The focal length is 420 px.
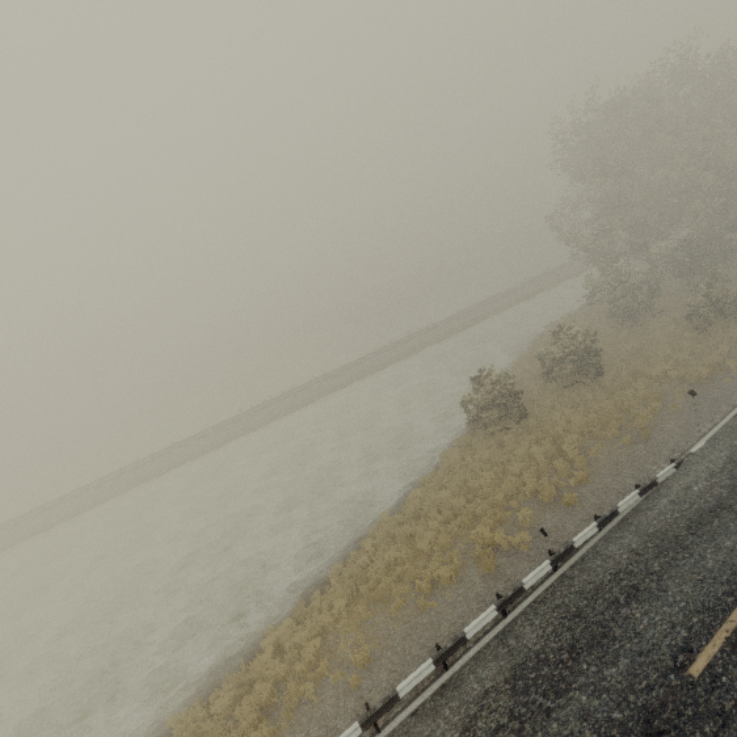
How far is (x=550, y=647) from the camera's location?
991 cm

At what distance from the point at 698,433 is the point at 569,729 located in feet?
38.4

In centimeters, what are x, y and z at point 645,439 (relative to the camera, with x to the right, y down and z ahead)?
(1066, 274, 1573)

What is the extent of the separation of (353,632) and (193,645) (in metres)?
6.68

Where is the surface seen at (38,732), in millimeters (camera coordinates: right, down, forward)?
(-10735, 11879, 14643)

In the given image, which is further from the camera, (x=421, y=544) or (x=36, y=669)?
(x=36, y=669)

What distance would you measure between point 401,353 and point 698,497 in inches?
1215

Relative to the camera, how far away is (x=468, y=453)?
774 inches

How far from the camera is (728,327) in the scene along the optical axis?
71.5 ft

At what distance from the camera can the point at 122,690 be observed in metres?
14.9

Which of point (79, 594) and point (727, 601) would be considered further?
point (79, 594)

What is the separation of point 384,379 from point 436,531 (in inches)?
904

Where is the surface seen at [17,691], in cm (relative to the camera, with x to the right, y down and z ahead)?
(-1329, 1228, 1703)

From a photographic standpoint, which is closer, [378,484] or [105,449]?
[378,484]

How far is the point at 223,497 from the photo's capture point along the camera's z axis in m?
26.8

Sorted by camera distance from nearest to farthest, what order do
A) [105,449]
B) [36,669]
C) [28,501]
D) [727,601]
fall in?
[727,601] < [36,669] < [28,501] < [105,449]

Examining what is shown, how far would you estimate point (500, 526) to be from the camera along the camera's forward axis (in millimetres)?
14550

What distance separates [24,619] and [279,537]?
45.8ft

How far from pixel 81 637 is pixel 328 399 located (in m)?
23.0

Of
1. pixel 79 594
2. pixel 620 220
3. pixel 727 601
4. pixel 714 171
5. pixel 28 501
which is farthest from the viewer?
pixel 28 501

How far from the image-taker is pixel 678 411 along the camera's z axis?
16801mm

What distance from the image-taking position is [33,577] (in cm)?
2648
